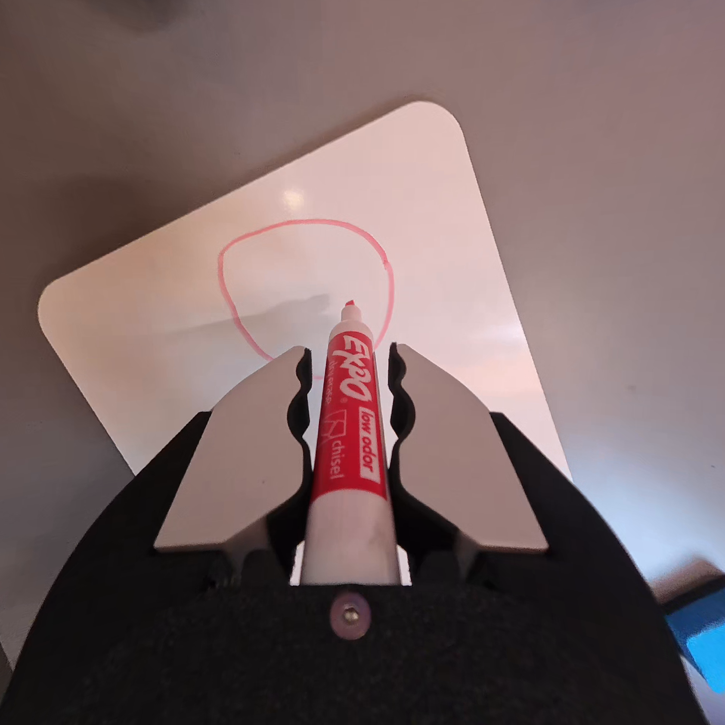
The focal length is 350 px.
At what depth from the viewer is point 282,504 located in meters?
0.068

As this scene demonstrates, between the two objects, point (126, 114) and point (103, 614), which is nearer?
point (103, 614)

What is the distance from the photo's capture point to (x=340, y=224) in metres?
0.171

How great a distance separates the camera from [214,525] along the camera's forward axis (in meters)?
0.064

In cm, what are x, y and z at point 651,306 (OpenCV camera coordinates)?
(14.7, -2.8, 18.5)

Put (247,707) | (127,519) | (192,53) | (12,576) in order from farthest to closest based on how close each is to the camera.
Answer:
(12,576), (192,53), (127,519), (247,707)

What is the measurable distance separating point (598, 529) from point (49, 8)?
0.271m

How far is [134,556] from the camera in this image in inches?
2.29

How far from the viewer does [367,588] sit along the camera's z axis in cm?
5.2

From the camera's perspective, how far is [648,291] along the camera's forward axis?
18.3 cm

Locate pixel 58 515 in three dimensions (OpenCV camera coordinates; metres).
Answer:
(-0.184, 0.093, 0.199)

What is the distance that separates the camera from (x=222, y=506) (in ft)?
0.221

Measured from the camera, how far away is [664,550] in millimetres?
215

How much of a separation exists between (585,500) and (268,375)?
0.283 feet

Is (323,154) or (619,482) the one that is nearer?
(323,154)

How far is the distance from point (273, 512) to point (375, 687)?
3.3 cm

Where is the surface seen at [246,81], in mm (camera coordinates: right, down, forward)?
(-53, -126, 158)

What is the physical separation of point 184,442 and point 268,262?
0.376ft

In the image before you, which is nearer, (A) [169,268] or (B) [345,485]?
(B) [345,485]

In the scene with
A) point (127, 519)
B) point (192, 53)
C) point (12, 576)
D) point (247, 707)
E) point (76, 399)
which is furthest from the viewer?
point (12, 576)

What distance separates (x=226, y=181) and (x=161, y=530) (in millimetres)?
160

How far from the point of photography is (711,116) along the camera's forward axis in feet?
0.550

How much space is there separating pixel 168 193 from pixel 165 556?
16.9 cm
